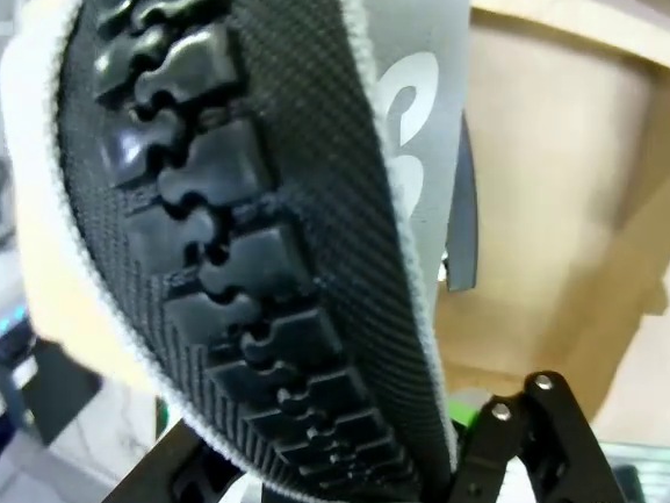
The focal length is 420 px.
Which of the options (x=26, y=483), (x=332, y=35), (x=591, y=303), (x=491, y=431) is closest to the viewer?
(x=332, y=35)

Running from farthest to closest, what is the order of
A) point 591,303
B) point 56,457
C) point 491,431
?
point 56,457, point 591,303, point 491,431

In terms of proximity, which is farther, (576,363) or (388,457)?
(576,363)

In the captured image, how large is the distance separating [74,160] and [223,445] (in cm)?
5.5

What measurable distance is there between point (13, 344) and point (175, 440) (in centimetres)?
198.8

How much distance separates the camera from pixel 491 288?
10.60 inches

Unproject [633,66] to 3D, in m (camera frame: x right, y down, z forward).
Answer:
(0.177, -0.110, 0.189)

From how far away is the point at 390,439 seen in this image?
74 millimetres

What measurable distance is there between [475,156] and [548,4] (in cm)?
11.9

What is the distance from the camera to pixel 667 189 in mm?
174

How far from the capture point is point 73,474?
234.4 centimetres

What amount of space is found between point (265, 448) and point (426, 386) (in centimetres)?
3.2

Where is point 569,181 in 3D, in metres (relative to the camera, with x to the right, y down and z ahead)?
(0.144, -0.043, 0.231)

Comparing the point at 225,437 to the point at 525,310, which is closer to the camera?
the point at 225,437

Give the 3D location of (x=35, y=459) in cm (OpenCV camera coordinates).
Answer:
(-223.9, 155.1, 230.8)

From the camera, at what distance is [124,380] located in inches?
9.77

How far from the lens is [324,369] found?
0.063 metres

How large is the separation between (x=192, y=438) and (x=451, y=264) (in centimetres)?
17.7

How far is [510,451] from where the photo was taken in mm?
94

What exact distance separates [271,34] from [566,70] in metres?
0.223

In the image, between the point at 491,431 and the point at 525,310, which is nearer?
the point at 491,431

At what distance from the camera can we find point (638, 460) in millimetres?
455

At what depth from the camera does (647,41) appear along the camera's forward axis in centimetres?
11.9
